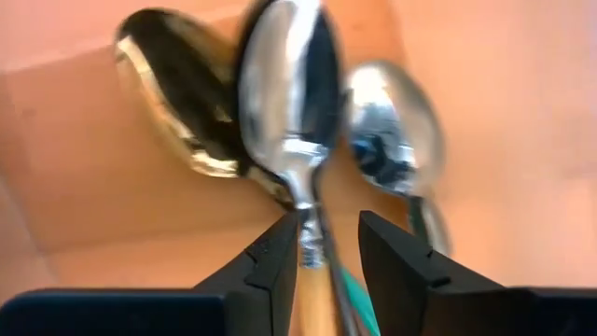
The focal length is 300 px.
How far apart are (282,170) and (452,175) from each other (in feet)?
0.288

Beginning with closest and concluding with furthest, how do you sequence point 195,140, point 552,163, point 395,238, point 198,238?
point 395,238 < point 195,140 < point 198,238 < point 552,163

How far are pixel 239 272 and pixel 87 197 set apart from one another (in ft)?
0.302

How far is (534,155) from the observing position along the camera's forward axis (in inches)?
5.80

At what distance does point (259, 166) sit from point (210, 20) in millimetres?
62

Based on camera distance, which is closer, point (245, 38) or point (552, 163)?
point (245, 38)

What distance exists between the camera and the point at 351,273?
0.455 feet

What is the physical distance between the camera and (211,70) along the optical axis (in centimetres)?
10.3

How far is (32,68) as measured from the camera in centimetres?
11.0

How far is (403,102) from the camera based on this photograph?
0.373ft

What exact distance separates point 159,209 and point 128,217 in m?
0.013

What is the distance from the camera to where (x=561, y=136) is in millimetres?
148

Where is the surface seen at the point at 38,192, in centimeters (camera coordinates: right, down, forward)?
(-10.3, 0.9, 11.7)

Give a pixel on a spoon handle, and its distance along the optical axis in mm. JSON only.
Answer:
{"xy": [309, 245], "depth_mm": 105}

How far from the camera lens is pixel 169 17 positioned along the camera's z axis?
100 millimetres

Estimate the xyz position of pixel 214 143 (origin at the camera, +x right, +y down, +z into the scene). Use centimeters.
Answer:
(-3.0, -0.9, 10.4)

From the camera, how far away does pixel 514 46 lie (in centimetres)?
13.6

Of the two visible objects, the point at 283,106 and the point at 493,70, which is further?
the point at 493,70
